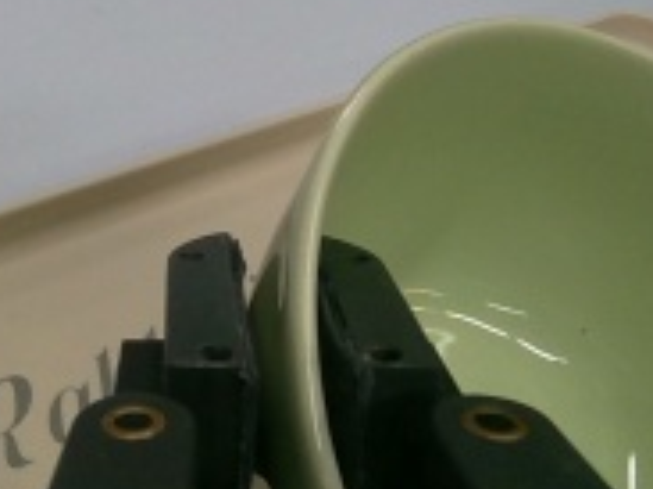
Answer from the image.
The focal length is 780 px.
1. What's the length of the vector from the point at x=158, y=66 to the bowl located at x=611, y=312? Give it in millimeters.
About 160 mm, straight-line.
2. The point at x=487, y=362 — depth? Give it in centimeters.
I'd estimate 15.2 cm.
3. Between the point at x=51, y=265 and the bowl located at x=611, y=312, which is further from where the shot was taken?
Farther: the point at x=51, y=265
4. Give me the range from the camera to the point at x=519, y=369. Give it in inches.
About 6.0 in from the camera.
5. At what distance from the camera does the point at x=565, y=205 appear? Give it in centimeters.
Maybe 13.4 cm.
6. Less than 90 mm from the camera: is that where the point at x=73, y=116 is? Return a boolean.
false
